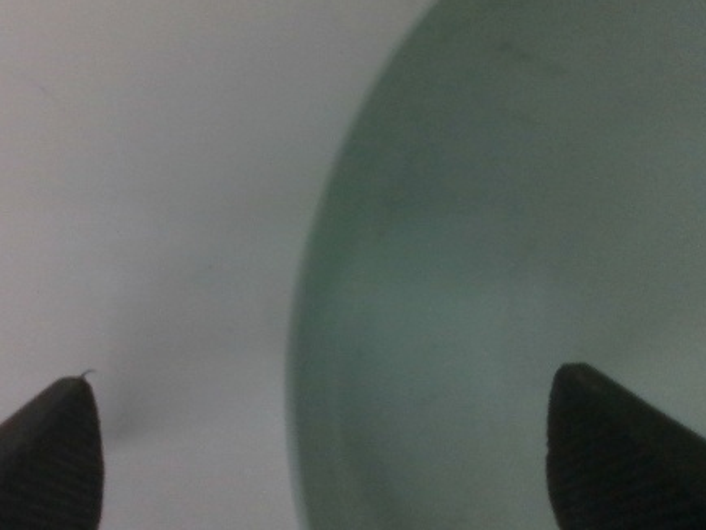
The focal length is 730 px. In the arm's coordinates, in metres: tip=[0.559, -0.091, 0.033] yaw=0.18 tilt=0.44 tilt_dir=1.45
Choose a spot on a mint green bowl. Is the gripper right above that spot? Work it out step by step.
Mint green bowl: at (568, 220)
Spot straight below the gripper: (312, 396)
Gap right in the picture: about 0.052 m
Gap up in the picture: about 0.031 m
Picture right, in the arm's axes = (cos(yaw), sin(yaw)) = (cos(0.18), sin(0.18)) = (0.984, 0.179)
Picture up, in the arm's axes = (-sin(yaw), cos(yaw)) = (-0.179, 0.984)
Move = gap right * picture right + gap up * picture up = 0.052 * (0.984, 0.179) + 0.031 * (-0.179, 0.984) = (0.046, 0.040) m
Goal = tip + move = (0.559, -0.091) + (0.046, 0.040) = (0.605, -0.051) m
Distance to move = sqrt(0.046^2 + 0.040^2) = 0.061 m
Lined up (within 0.02 m)? 0.061 >= 0.02, so no
